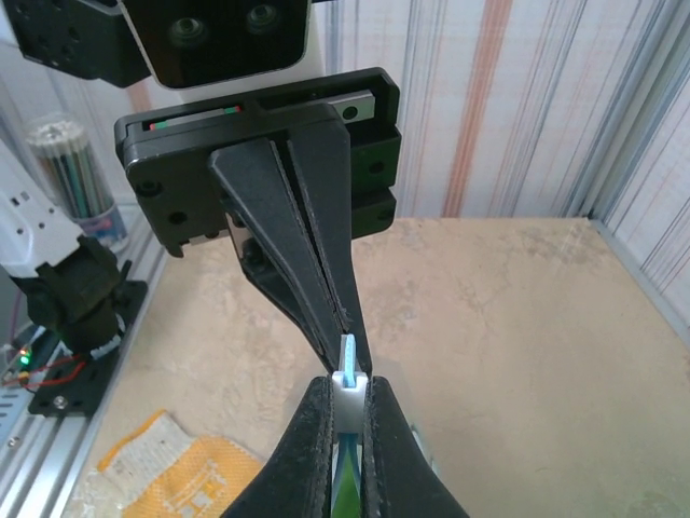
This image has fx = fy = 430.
Compute the depth of the spot at (454, 474) in camera coordinates.
Answer: Around 41.8cm.
Compute the depth of the spot at (344, 33) in camera coordinates.
Answer: Around 60.1cm.
From the camera, how far is the spot at (687, 369)?
Answer: Around 51.5cm.
Of the spot at (93, 92) and the spot at (175, 189), which is a longer way from the camera?
Answer: The spot at (93, 92).
Of the spot at (207, 168) and the spot at (611, 200), which is a longer way from the camera?
Answer: The spot at (611, 200).
Report the point-to-point distance between the spot at (344, 33) and the spot at (611, 200).
Answer: Around 54.0cm.
